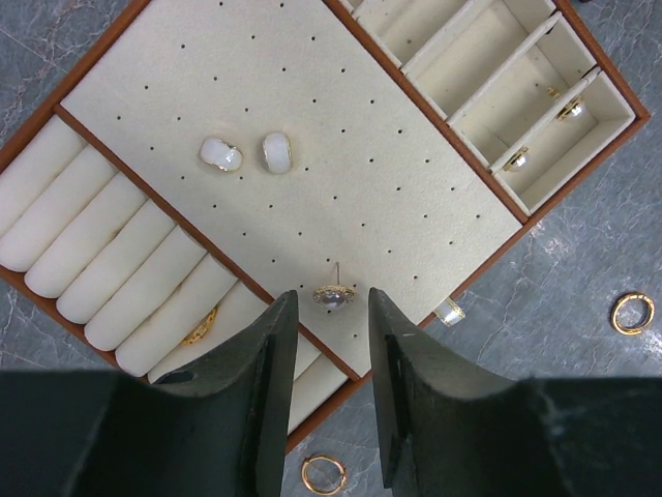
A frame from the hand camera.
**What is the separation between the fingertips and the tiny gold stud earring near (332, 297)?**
0.1 in

